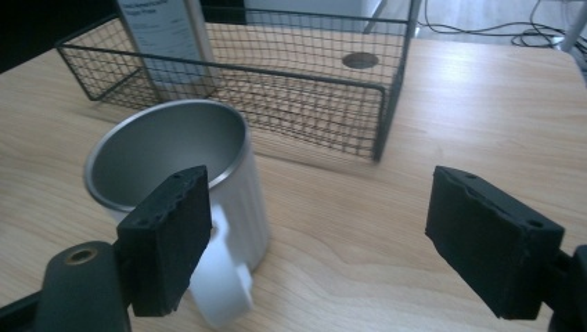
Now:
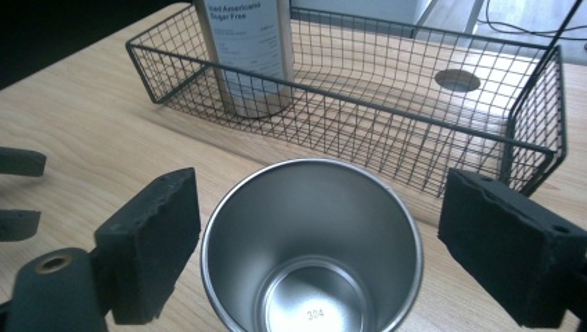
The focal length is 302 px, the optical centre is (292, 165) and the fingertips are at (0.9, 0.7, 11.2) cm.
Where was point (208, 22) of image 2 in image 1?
[125, 20]
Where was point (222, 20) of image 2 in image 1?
[135, 15]
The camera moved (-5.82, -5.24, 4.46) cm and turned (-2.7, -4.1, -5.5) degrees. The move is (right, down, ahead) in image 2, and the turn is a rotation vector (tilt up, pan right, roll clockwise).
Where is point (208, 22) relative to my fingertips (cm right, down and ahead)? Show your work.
Match in image 1: (125, 20)
Lens distortion: small
With the camera's turn undone = (125, 20) rotated by (2.7, 4.1, 5.5) degrees = (163, -7)
Parallax in x = 163 − 208 = -45 px
Pixels from centre = 163 − 292 = -129 px
Depth = (focal length × move right − pixels from centre × move ahead) / parallax = (302 × (-5.82) − (-129) × 4.46) / (-45) = (-1757.64 − (-575.34)) / (-45) = -1182.3 / (-45) = 26.3 cm
Right of the camera = (x − centre x) × depth / focal length = (208 − 292) × 26.3 / 302 = -7.3 cm
Down from the camera = (y − centre y) × depth / focal length = (22 − 165) × 26.3 / 302 = -12.5 cm
Offset = (right, down, depth) − fingertips = (-7.3, -12.5, 26.3) − (0.9, 0.7, 11.2) = (-8.2, -13.2, 15.1) cm
Between the fingers? no
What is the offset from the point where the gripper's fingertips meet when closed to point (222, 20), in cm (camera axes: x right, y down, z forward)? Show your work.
Match in image 1: (135, 15)
Lens distortion: small
With the camera's turn undone = (135, 15) rotated by (2.7, 4.1, 5.5) degrees = (173, -11)
Parallax in x = 173 − 222 = -49 px
Pixels from centre = 173 − 292 = -119 px
Depth = (focal length × move right − pixels from centre × move ahead) / parallax = (302 × (-5.82) − (-119) × 4.46) / (-49) = (-1757.64 − (-530.74)) / (-49) = -1226.9 / (-49) = 25.0 cm
Right of the camera ≈ -5.9 cm
Down from the camera ≈ -12.2 cm
Offset = (right, down, depth) − fingertips = (-5.9, -12.2, 25.0) − (0.9, 0.7, 11.2) = (-6.8, -12.9, 13.8) cm
Between the fingers? no
